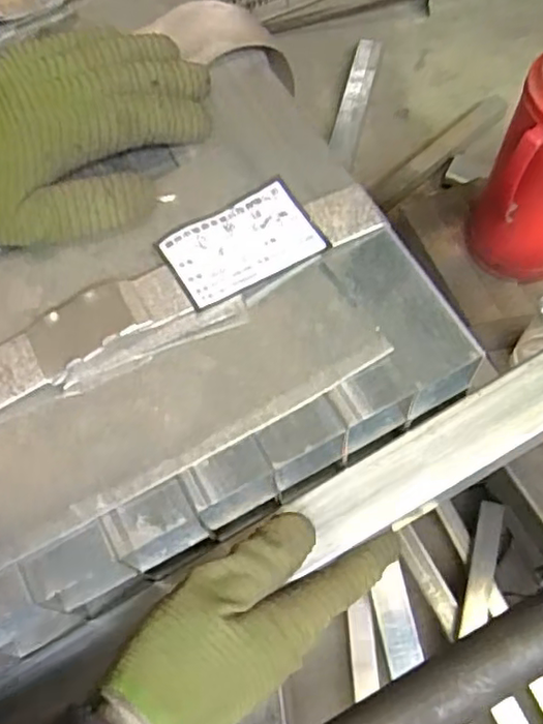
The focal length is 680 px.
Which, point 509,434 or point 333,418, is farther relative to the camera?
point 509,434

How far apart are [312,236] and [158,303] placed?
0.088 metres

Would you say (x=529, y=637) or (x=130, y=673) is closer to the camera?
(x=130, y=673)

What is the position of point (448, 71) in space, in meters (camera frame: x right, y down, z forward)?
(0.418, -0.680, 1.643)

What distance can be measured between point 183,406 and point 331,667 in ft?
3.027

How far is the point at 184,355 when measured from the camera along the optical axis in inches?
13.58

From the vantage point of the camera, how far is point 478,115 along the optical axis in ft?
5.185

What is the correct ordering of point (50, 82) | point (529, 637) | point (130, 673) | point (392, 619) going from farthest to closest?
point (392, 619)
point (529, 637)
point (50, 82)
point (130, 673)

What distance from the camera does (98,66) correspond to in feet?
1.264

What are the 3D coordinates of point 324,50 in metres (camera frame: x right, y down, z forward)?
(0.128, -0.744, 1.689)

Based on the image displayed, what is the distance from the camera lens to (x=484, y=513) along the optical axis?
113.0 cm

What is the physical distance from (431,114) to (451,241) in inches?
26.94

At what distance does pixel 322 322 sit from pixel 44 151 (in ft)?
0.535

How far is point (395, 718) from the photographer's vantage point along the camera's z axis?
0.518m

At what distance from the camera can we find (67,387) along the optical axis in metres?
0.342

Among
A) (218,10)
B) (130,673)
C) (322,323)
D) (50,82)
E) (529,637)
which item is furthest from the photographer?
(529,637)

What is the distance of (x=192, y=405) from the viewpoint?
1.085ft

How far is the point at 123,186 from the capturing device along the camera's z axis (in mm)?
368

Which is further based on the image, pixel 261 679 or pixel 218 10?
pixel 218 10

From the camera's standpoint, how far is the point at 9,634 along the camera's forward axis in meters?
0.331

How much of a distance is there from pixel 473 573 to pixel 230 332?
91.2 cm

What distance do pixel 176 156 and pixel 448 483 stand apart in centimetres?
23.9

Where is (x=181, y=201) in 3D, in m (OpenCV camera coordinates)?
(-0.049, -0.088, 0.387)
